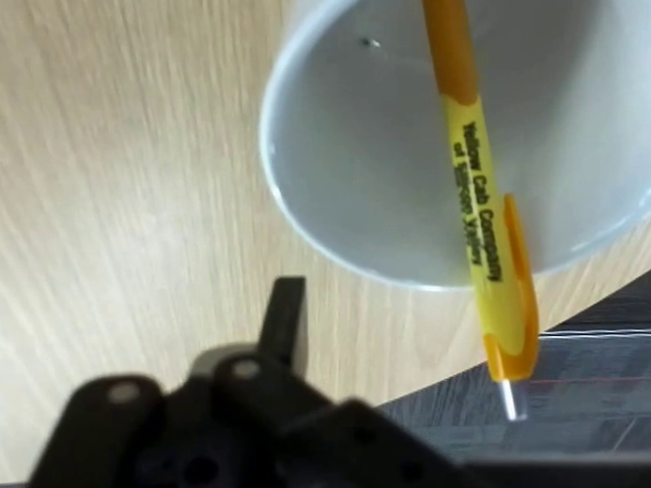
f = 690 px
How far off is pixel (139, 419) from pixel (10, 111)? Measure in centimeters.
17 cm
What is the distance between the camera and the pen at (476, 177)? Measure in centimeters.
16 cm
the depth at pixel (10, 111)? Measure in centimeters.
24 cm
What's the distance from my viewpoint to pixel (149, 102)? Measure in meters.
0.24 m
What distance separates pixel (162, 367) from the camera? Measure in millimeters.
356 mm
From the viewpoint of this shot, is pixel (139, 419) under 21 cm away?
yes
